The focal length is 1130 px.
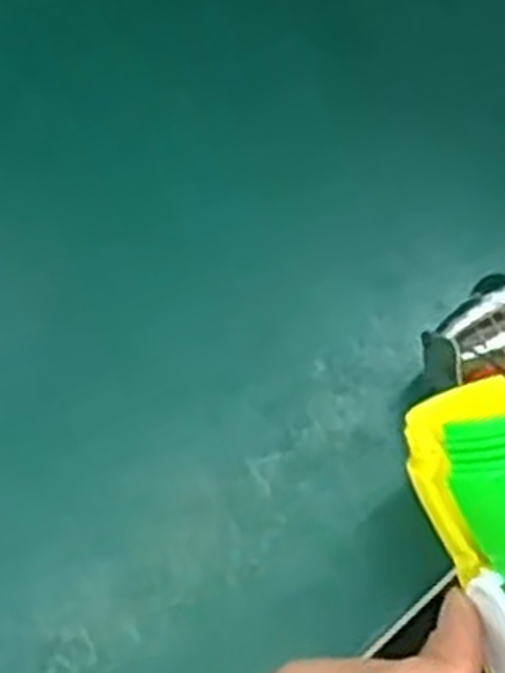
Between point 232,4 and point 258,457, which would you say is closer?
point 258,457

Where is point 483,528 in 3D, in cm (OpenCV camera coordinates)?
(5.0, 4.2, 25.1)

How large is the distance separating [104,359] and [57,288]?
28 millimetres

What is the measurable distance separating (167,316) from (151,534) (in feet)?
0.22

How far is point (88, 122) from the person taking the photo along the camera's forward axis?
371mm

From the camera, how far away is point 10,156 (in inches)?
14.59

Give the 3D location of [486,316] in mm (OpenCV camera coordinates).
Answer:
(64, -6, 310)

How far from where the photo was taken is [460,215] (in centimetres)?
38.3

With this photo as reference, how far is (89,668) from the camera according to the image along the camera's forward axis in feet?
1.07

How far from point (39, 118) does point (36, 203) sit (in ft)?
0.10

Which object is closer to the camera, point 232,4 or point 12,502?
point 12,502

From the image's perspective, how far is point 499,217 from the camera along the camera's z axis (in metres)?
0.38

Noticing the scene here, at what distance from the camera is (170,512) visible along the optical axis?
33.8 centimetres

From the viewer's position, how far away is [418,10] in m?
0.40

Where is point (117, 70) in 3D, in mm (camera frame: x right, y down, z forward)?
(-46, -90, 378)

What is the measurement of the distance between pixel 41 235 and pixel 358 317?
0.10m

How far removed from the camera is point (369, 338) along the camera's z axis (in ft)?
1.18

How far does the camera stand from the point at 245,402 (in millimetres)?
347

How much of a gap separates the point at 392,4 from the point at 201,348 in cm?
14.7

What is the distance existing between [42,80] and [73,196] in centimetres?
4.6

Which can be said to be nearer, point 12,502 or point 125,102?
point 12,502
